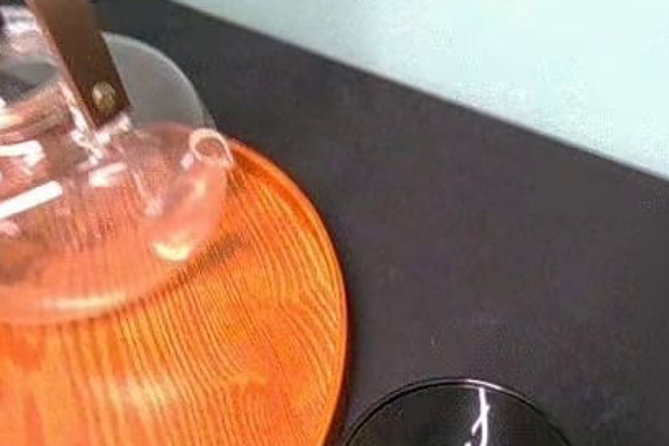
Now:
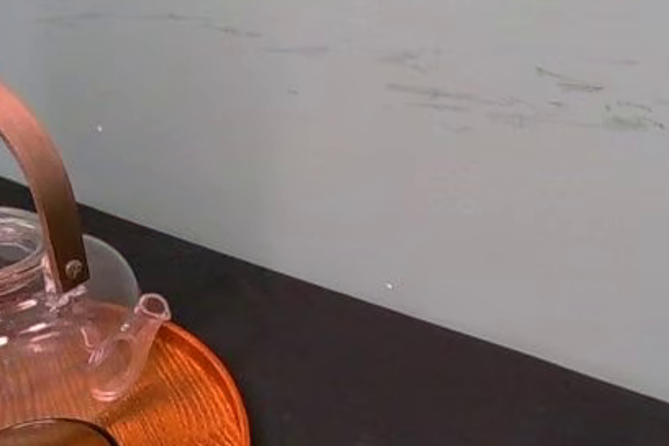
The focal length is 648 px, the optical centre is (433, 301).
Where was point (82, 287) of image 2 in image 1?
[124, 117]
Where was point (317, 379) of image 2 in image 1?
[430, 224]
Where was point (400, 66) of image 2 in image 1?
out of view
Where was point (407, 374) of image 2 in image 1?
[543, 219]
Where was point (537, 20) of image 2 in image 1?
out of view
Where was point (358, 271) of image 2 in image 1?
[482, 76]
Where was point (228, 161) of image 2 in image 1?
out of view
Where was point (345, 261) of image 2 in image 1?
[466, 63]
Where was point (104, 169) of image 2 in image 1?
out of view
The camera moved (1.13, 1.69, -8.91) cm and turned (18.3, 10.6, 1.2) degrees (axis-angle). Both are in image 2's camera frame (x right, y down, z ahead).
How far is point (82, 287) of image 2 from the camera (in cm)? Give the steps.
Same point in image 1: (124, 117)
Lens distortion: small
With the camera's turn undone = (124, 117) rotated by (-18.3, -10.6, -1.2) degrees = (-26, 329)
Disparity in x = -26 - 82 = -108 px
Pixels from centre = -26 - 433 = -459 px
Depth = (focal length * move right - pixels from centre * move ahead) / disparity = (648 * 1.13 - (-459) * (-8.91)) / (-108) = (732.24 - 4089.69) / (-108) = -3357.45 / (-108) = 31.1 cm
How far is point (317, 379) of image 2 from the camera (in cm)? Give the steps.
Same point in image 1: (430, 224)
Lens distortion: small
With the camera's turn undone = (430, 224) rotated by (-18.3, -10.6, -1.2) degrees = (307, 436)
Disparity in y = 436 - 379 = 57 px
Pixels from centre = 436 - 301 = 135 px
Depth = (focal length * move down - pixels from centre * move ahead) / disparity = (648 * 1.69 - 135 * (-8.91)) / 57 = (1095.12 - (-1202.85)) / 57 = 2297.97 / 57 = 40.3 cm
